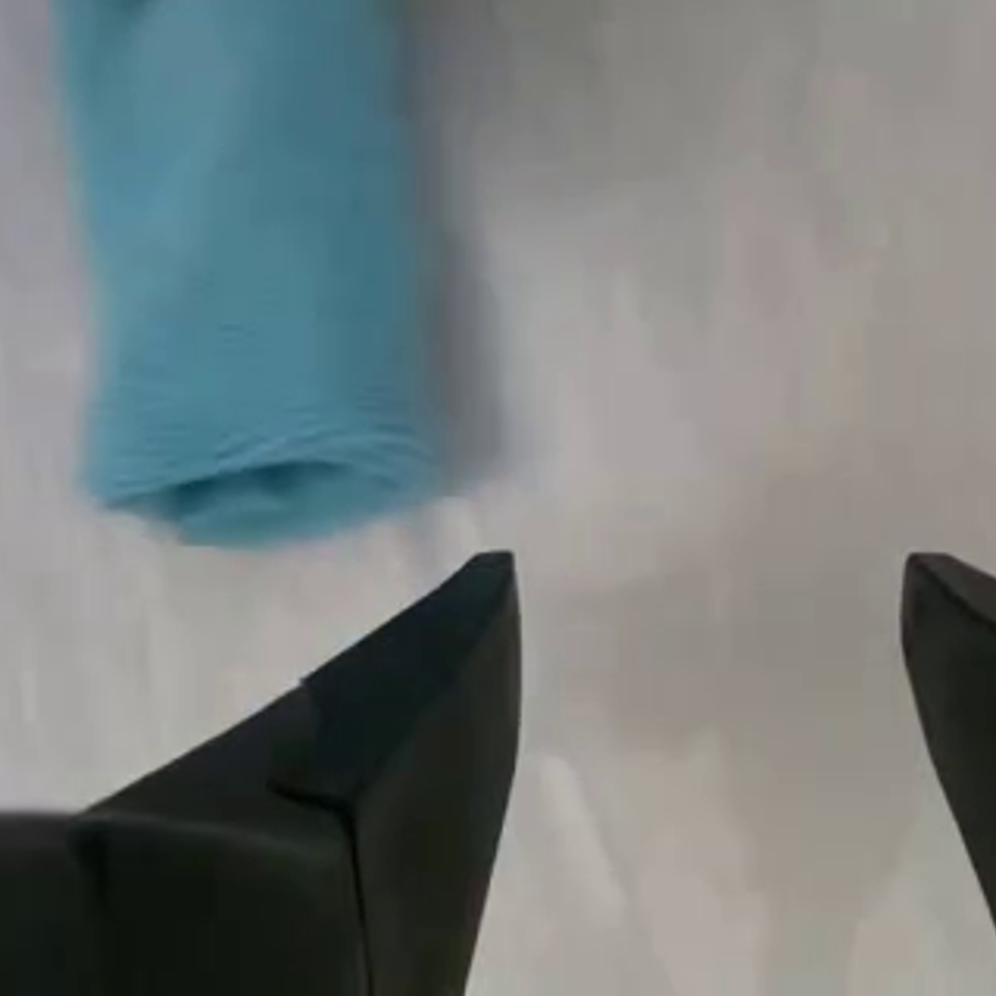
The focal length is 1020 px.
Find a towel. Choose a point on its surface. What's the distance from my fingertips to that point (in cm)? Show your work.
Where the fingertips would meet: at (717, 619), depth ≈ 11.0 cm
Towel: at (263, 438), depth ≈ 16.9 cm
Forward = object depth − fingertip depth = 16.9 − 11.0 = 5.9 cm
Right of the fingertips ≈ -7.1 cm
Down from the fingertips ≈ -2.0 cm
Distance = √(forward² + right² + down²) = √(5.9² + (-7.1)² + (-2.0)²) = 9.4 cm
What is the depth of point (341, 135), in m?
0.185
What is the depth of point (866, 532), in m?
0.187
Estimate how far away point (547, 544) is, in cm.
19.5
